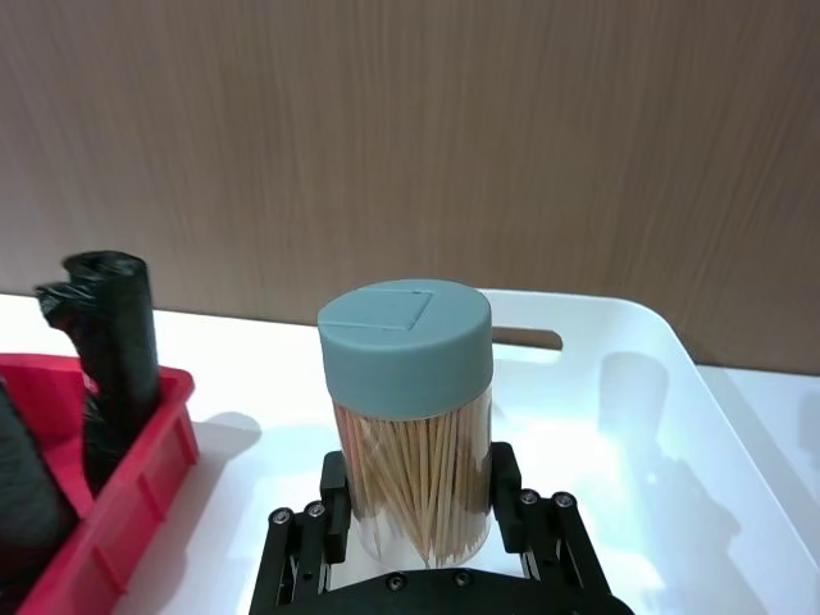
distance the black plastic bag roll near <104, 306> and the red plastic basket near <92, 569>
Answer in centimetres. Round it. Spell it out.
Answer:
fourteen centimetres
